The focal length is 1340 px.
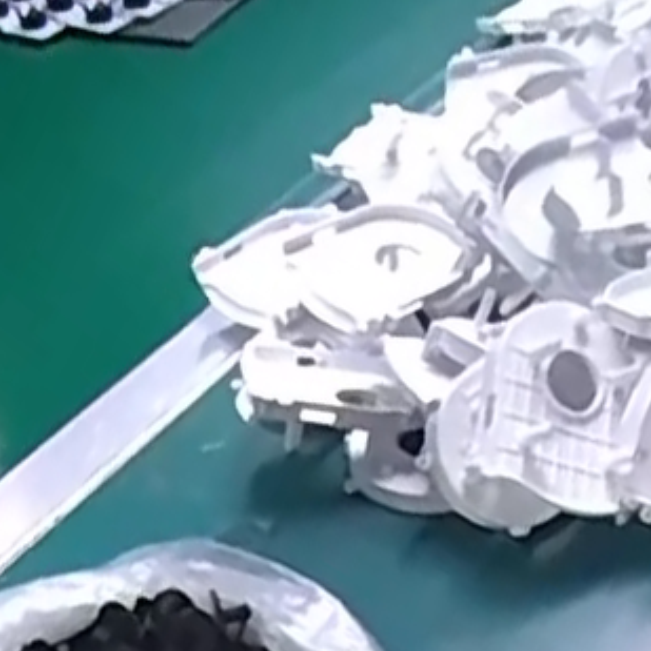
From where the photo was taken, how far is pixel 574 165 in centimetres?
61.7

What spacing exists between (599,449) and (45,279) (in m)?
0.633

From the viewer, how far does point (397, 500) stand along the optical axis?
0.541 metres

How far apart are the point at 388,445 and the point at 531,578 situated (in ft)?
0.250

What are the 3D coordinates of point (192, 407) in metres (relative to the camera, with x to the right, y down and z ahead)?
(-0.059, 0.036, 0.590)

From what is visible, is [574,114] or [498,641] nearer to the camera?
[498,641]

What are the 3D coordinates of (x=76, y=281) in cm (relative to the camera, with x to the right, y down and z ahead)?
(-19.7, -3.5, 105.0)

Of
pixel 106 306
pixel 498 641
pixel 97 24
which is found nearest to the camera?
pixel 498 641

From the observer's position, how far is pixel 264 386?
587 mm

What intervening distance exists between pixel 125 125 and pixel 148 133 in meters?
0.018

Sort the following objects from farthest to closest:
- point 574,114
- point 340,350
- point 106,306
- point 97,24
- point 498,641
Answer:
point 106,306 > point 97,24 > point 574,114 > point 340,350 > point 498,641

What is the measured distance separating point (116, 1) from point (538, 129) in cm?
38.4

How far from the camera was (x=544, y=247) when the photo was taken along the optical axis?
25.09 inches

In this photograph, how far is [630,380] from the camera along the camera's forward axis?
1.705ft

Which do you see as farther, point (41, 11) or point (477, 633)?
point (41, 11)

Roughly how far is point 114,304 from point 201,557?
1.927 feet

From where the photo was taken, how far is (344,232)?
0.637 metres

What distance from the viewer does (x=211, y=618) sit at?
0.471m

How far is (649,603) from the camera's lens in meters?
0.496

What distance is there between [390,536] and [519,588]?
5.3cm

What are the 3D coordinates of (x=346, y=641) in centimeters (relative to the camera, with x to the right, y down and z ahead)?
(0.7, 10.7, 45.1)

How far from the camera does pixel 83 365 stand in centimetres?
108.6

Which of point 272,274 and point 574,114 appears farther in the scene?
point 574,114
